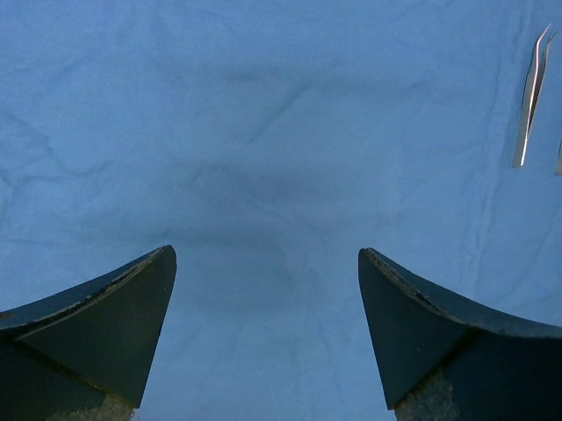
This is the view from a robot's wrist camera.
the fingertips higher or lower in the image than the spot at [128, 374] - higher
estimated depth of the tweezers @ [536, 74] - 30 centimeters
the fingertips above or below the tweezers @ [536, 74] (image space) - below
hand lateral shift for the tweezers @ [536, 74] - right: 23 centimeters
